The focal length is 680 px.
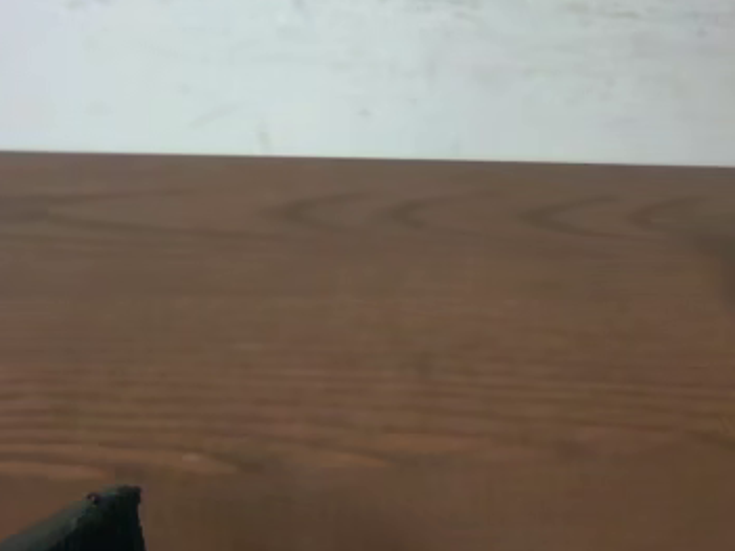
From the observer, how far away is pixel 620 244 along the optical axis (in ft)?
1.698

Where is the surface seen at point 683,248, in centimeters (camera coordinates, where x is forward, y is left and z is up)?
(51.3, -25.1, 2.2)

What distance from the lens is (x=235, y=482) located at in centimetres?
33.6

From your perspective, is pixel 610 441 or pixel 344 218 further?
pixel 344 218

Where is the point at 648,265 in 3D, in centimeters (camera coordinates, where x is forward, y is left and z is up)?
(49.3, -21.3, 0.8)

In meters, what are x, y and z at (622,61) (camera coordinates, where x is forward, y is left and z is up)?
(0.576, -0.226, 0.189)

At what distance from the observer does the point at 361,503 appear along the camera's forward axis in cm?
32.5

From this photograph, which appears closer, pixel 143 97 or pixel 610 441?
pixel 610 441

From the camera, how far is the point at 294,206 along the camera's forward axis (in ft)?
1.826

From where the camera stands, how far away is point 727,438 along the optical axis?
1.155 feet

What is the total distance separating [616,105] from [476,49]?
0.143 m

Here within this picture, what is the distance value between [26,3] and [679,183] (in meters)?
0.568

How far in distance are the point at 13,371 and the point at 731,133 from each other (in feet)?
2.017

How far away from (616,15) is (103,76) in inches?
16.98

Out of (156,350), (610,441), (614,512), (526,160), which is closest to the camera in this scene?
(614,512)

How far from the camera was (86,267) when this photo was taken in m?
0.485

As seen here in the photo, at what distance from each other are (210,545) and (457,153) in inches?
16.71

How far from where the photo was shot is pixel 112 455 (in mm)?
351

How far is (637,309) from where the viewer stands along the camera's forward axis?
0.449 meters

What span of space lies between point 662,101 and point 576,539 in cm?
44.2

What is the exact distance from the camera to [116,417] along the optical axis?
0.372 meters

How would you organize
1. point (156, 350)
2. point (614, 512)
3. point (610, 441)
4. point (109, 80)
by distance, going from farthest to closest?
point (109, 80) > point (156, 350) > point (610, 441) > point (614, 512)

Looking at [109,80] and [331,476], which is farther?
[109,80]
